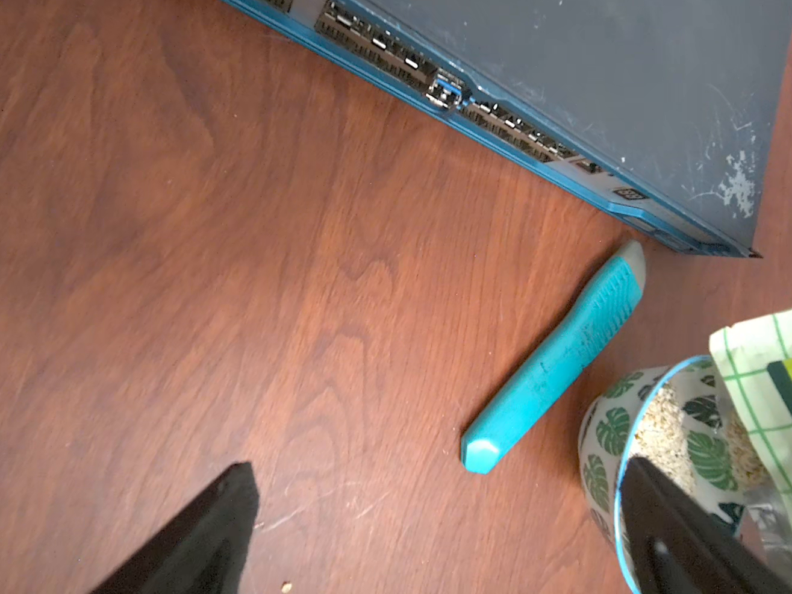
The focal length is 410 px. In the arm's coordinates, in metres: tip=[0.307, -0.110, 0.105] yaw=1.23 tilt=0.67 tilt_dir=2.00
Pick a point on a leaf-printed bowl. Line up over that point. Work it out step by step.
Leaf-printed bowl: at (614, 417)
Where the gripper would land: (338, 366)
Error right in the picture ≈ 0.130 m
Error up in the picture ≈ -0.035 m
Picture right, in the arm's axes = (cos(yaw), sin(yaw)) = (cos(1.23), sin(1.23)) = (0.334, 0.942)
Picture up, in the arm's axes = (-sin(yaw), cos(yaw)) = (-0.942, 0.334)
Move = error right × picture right + error up × picture up = 0.130 × (0.334, 0.942) + (-0.035) × (-0.942, 0.334) = (0.076, 0.111) m
Goal = tip + move = (0.307, -0.110) + (0.076, 0.111) = (0.383, 0.001) m
Length of the move = √(0.076² + 0.111²) = 0.135 m
Lined up before moving (within 0.02 m)? 0.135 ≥ 0.02, so no
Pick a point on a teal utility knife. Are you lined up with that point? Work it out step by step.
Teal utility knife: at (614, 291)
Where the gripper would land: (338, 366)
Error right in the picture ≈ 0.156 m
Error up in the picture ≈ 0.021 m
Picture right, in the arm's axes = (cos(yaw), sin(yaw)) = (cos(1.23), sin(1.23)) = (0.334, 0.942)
Picture up, in the arm's axes = (-sin(yaw), cos(yaw)) = (-0.942, 0.334)
Move = error right × picture right + error up × picture up = 0.156 × (0.334, 0.942) + 0.021 × (-0.942, 0.334) = (0.032, 0.154) m
Goal = tip + move = (0.307, -0.110) + (0.032, 0.154) = (0.339, 0.044) m
Length of the move = √(0.032² + 0.154²) = 0.157 m
Lined up (within 0.02 m)? 0.157 ≥ 0.02, so no
